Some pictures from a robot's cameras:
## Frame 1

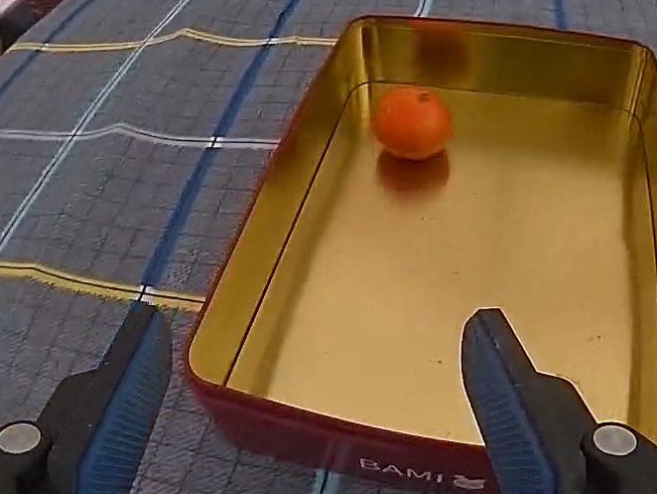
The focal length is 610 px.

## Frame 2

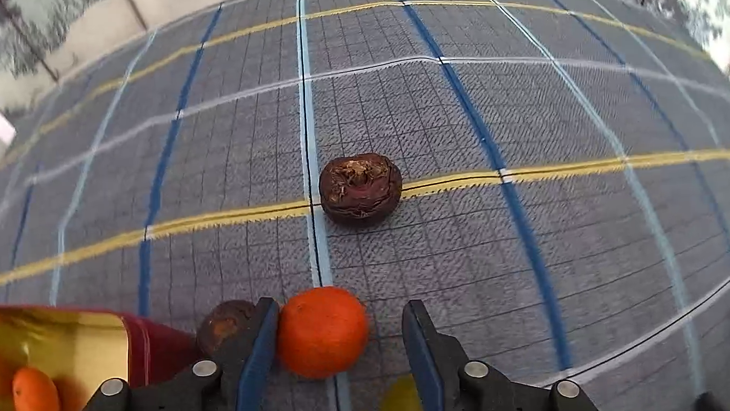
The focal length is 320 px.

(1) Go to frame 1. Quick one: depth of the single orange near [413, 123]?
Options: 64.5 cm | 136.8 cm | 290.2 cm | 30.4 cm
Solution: 30.4 cm
